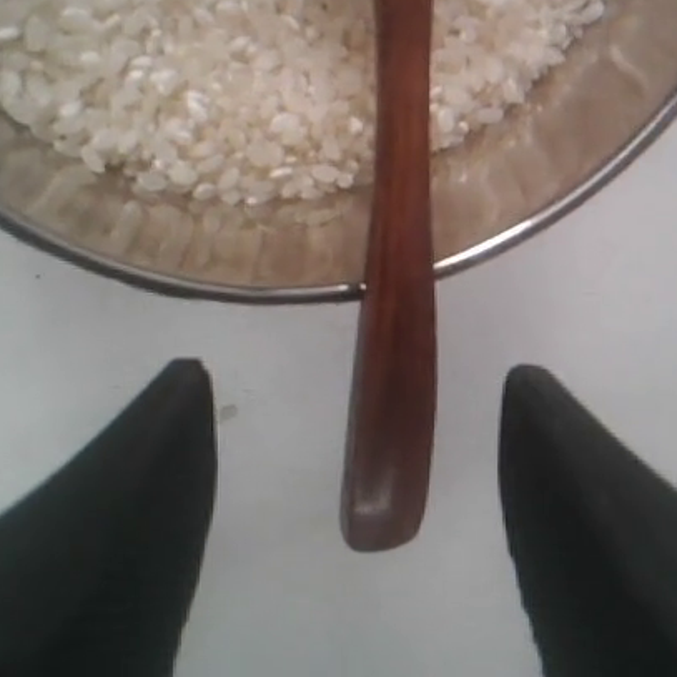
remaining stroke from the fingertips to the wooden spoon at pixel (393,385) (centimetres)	2.0
